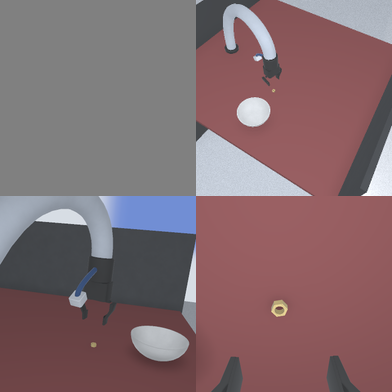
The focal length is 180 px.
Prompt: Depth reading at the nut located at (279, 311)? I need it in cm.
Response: 20.2

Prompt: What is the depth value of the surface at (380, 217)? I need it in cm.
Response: 16.4

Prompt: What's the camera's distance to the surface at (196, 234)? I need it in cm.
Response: 15.4

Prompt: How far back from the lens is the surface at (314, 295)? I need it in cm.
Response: 19.9

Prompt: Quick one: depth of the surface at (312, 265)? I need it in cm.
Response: 18.1

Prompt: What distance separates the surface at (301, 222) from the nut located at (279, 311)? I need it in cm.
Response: 9.7

